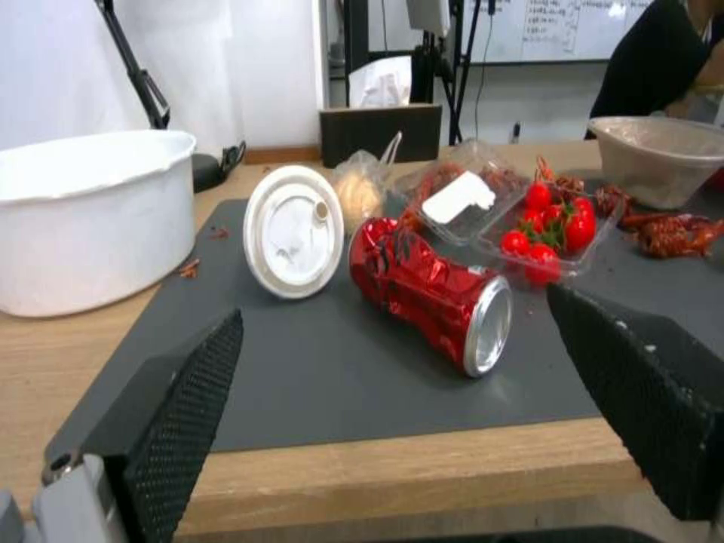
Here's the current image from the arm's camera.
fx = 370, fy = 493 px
depth from camera for the crushed red can at 429,294
[cm] Tell me briefly. Answer: Approximately 25.7 cm.
What's the depth to pixel 537,441 (cm)? Tell me briefly. Answer: 21.6 cm or so.
Where along the depth axis is pixel 449,456, counting from the camera (cm)? Tell me briefly. Answer: Roughly 21.2 cm.
Identify the one closer to the camera: pixel 81,503 or pixel 281,345. Answer in a sentence. Answer: Pixel 81,503 sits closer.
Depth to pixel 552,101, please. [cm] Tell me briefly. Answer: 283.9 cm from the camera.
Which lies at the greater depth: pixel 136,431 or pixel 467,93? Tell me briefly. Answer: Pixel 467,93, I'd say.
